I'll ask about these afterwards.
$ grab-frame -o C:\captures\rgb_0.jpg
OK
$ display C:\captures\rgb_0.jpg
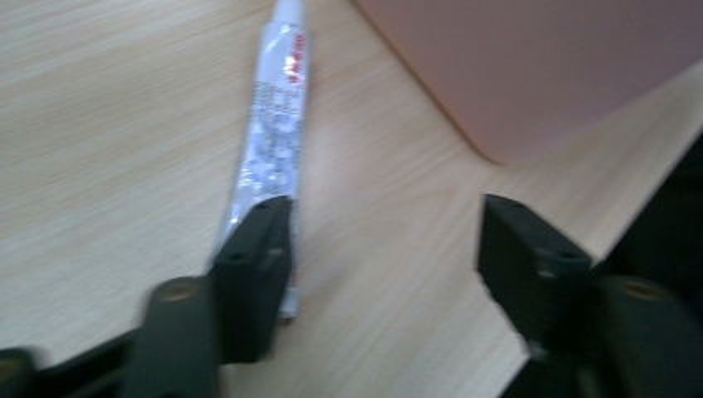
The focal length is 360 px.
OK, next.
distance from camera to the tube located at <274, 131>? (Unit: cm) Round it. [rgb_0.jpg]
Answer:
Around 13 cm.
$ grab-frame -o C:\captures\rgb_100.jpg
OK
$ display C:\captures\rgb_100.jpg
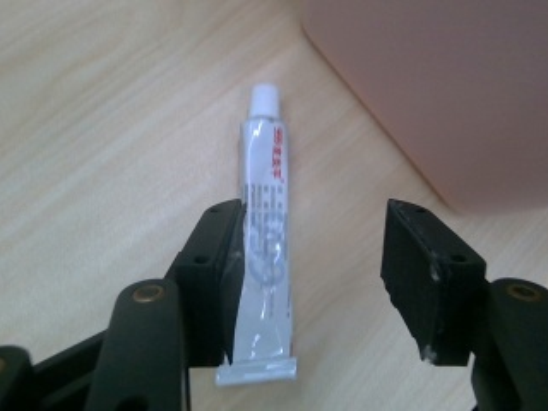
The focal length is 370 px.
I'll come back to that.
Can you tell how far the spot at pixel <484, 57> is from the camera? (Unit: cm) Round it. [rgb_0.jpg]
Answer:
Around 14 cm.
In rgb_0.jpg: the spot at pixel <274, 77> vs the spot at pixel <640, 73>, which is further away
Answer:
The spot at pixel <274, 77>.
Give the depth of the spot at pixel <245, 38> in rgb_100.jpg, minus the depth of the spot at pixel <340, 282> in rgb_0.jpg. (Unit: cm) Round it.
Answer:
5 cm.
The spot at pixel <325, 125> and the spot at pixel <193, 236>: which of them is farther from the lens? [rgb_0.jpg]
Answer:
The spot at pixel <325, 125>.
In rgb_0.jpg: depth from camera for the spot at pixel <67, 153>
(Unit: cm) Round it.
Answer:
Around 12 cm.
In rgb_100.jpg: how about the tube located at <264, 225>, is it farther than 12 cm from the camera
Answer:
Yes.
